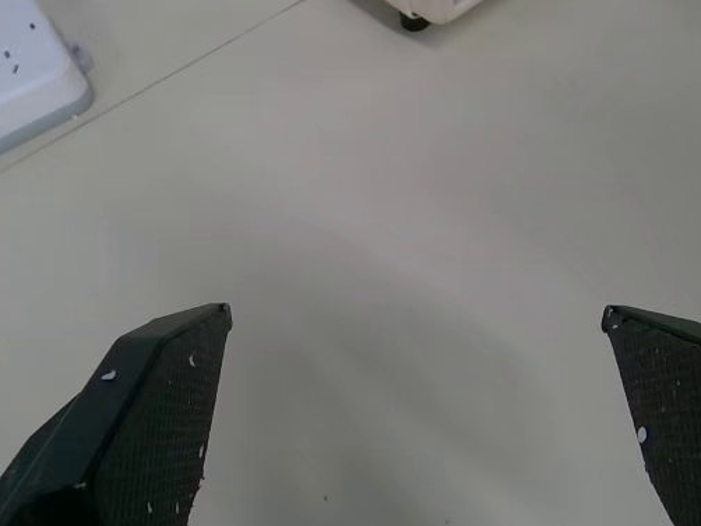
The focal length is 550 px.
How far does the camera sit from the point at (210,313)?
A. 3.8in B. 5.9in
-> A.
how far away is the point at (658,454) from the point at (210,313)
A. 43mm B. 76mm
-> B.
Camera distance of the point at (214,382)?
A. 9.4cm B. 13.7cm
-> A.
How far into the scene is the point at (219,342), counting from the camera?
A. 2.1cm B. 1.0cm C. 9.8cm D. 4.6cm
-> C.
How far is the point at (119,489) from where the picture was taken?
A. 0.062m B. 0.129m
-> A.
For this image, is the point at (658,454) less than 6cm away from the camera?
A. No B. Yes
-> A.
